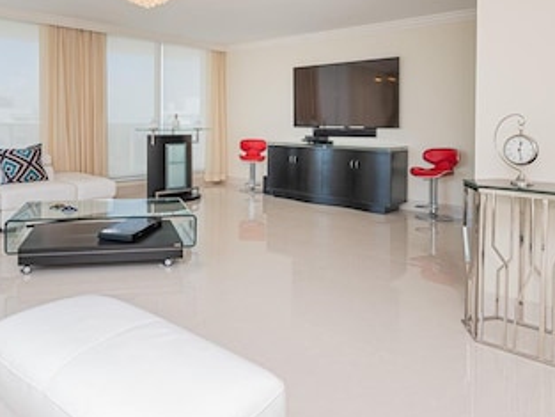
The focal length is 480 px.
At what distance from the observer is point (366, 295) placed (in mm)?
3242

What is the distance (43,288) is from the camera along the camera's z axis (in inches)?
116

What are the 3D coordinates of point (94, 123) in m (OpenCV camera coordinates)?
(-2.47, -1.15, 5.99)

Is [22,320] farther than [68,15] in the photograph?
No

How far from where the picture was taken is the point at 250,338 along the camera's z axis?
2496 mm

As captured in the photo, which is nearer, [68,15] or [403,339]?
[403,339]

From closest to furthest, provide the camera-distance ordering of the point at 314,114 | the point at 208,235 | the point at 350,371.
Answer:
the point at 350,371 < the point at 208,235 < the point at 314,114

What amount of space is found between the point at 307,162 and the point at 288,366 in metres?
4.66

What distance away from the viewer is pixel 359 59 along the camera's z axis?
6543 millimetres

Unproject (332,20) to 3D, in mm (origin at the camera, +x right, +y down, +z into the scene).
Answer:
(657, -2385, 5979)

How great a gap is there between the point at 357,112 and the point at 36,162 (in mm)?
4156

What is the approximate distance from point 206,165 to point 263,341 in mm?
5763

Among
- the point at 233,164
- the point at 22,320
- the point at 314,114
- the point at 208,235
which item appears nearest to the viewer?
the point at 22,320

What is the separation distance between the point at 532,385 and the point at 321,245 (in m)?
2.25

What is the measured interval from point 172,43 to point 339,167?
319 cm

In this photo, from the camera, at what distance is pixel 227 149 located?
8.15 meters

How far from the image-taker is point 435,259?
164 inches

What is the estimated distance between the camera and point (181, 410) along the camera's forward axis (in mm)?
1138

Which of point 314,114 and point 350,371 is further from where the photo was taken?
point 314,114

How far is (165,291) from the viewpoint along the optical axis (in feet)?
9.95

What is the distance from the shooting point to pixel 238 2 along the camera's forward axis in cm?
498

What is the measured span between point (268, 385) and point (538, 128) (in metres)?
2.36

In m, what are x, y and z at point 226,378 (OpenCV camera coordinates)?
(-0.14, 0.43, 1.28)
